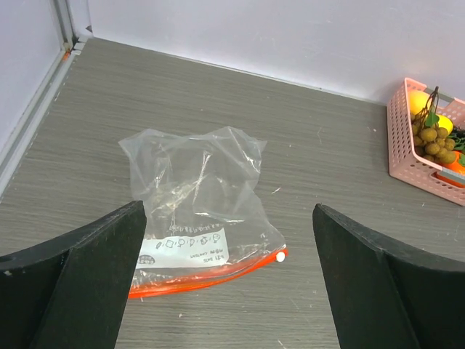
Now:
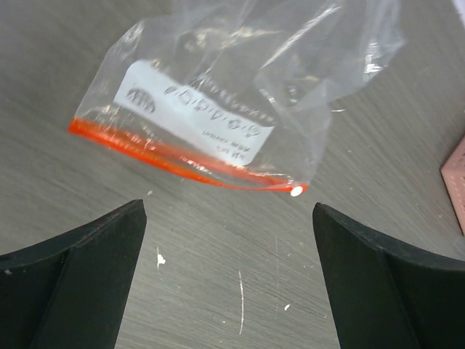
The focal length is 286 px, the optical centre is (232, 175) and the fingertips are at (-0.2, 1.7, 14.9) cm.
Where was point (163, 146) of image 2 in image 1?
[172, 278]
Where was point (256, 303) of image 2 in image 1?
out of view
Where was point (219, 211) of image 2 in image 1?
[235, 302]
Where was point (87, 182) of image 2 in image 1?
[138, 330]
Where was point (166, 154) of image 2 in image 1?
[177, 282]
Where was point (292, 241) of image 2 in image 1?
[305, 293]
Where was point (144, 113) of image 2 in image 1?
[150, 266]
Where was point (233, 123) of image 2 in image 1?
[203, 240]
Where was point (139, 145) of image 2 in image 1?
[158, 285]
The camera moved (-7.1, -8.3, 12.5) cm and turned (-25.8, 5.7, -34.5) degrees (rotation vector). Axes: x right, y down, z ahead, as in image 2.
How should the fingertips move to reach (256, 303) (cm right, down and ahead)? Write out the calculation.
Match in image 1: out of view, so can't triangulate
Depth by eye ≈ 34.9 cm
Right of the camera = (x - centre x) * depth / focal length = (256 - 232) * 34.9 / 286 = 2.9 cm
Down from the camera = (y - centre y) * depth / focal length = (303 - 175) * 34.9 / 286 = 15.6 cm
Offset = (right, down, depth) - fingertips = (2.9, 15.6, 34.9) - (-0.2, 1.7, 14.9) = (3.1, 13.9, 20.0) cm
Would closing now pinch that exact spot? no
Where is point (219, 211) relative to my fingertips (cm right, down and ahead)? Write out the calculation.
Match in image 1: (235, 302)
Lens distortion: small
Without the rotation = (235, 302) rotated by (25.8, -5.7, 34.5) degrees = (177, 146)
Disparity in y = 146 - 211 = -65 px
Pixels from centre = 146 - 175 = -29 px
Depth = (focal length * move down - pixels from centre * move ahead) / disparity = (286 * (-8.3) - (-29) * 12.5) / (-65) = (-2373.8 - (-362.5)) / (-65) = -2011.3 / (-65) = 30.9 cm
Right of the camera = (x - centre x) * depth / focal length = (219 - 232) * 30.9 / 286 = -1.4 cm
Down from the camera = (y - centre y) * depth / focal length = (211 - 175) * 30.9 / 286 = 3.9 cm
Offset = (right, down, depth) - fingertips = (-1.4, 3.9, 30.9) - (-0.2, 1.7, 14.9) = (-1.2, 2.2, 16.0) cm
Would closing now pinch that exact spot? no
